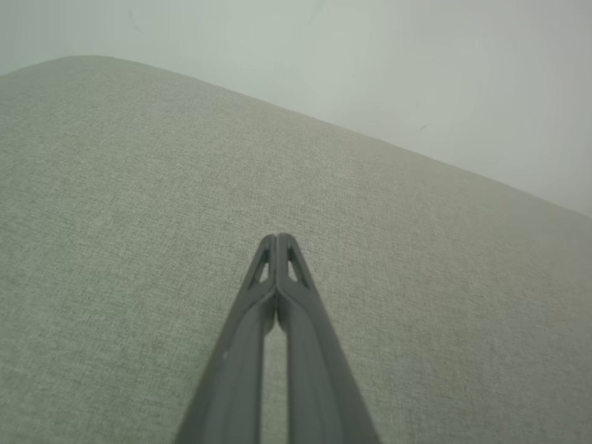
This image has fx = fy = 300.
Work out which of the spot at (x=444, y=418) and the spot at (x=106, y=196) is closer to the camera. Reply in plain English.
I'd say the spot at (x=444, y=418).
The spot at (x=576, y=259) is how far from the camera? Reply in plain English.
Depth: 35.2 cm.
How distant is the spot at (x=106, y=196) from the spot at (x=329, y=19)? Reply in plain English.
Close to 50.6 cm.
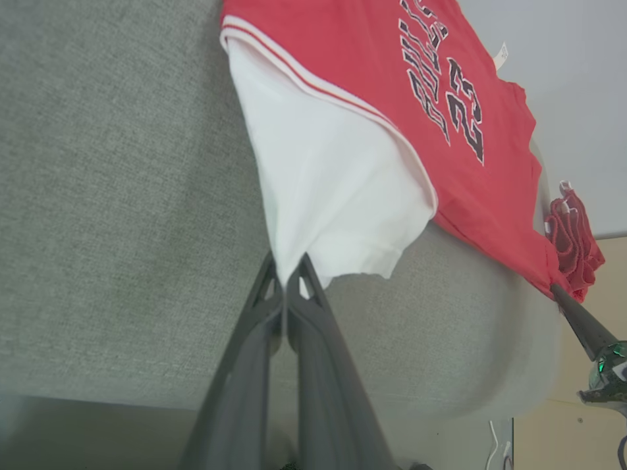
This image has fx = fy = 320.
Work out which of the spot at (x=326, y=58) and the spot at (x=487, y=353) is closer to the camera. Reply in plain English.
I'd say the spot at (x=326, y=58).
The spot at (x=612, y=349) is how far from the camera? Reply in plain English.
Depth: 32.2 cm.
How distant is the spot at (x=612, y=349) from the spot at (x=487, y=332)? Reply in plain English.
Close to 10.9 cm.
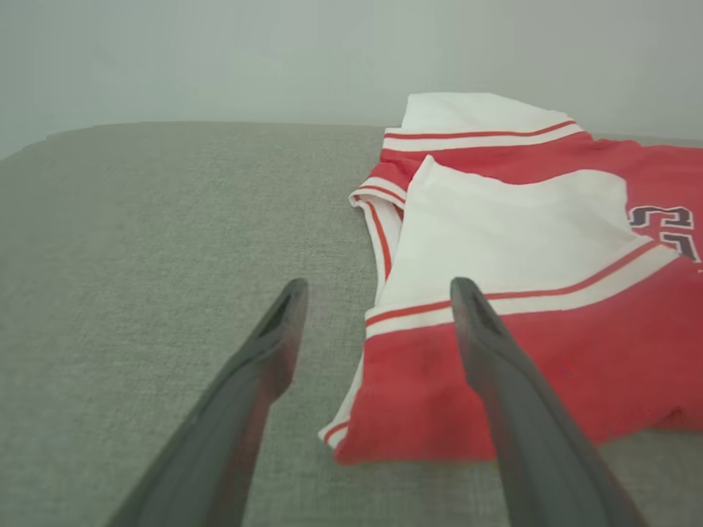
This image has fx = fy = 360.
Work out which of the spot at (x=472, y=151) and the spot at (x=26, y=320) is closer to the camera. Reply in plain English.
I'd say the spot at (x=26, y=320).
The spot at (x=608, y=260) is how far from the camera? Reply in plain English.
Depth: 18.1 cm.
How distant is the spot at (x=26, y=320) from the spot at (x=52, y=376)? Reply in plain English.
Close to 4.5 cm.
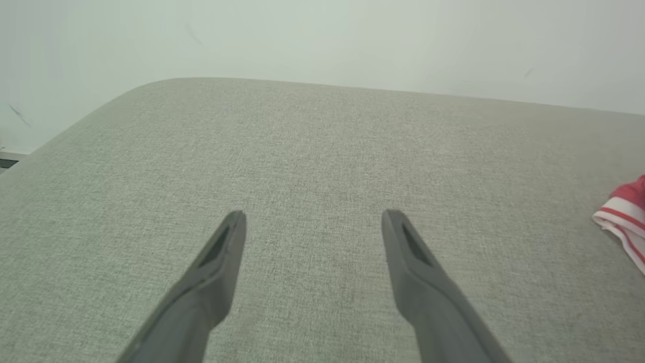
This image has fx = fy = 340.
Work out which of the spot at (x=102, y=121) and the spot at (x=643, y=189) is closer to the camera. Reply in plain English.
I'd say the spot at (x=643, y=189).
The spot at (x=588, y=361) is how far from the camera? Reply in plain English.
Depth: 16.0 cm.
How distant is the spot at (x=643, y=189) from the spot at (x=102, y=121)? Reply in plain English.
Close to 47.9 cm.
